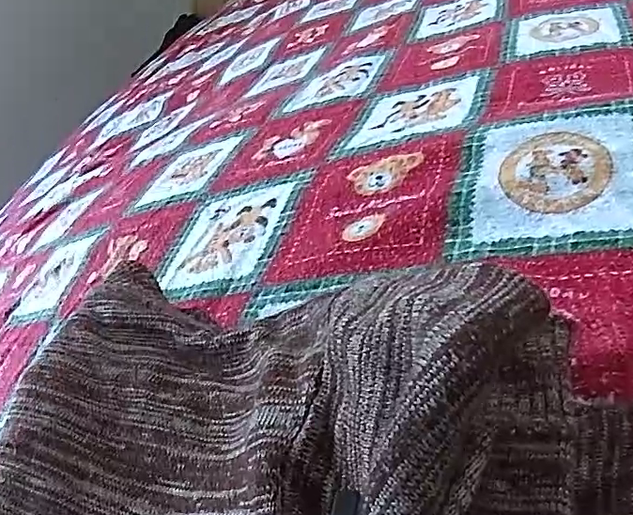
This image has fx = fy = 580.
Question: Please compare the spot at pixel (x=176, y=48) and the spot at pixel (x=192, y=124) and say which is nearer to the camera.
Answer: spot at pixel (x=192, y=124)

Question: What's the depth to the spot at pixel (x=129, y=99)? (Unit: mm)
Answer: 932

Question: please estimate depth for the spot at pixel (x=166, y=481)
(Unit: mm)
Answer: 156

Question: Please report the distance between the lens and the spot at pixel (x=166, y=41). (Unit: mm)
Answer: 1790

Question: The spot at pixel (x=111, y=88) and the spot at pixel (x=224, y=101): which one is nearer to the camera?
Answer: spot at pixel (x=224, y=101)

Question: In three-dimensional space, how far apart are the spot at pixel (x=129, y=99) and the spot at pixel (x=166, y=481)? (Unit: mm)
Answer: 893

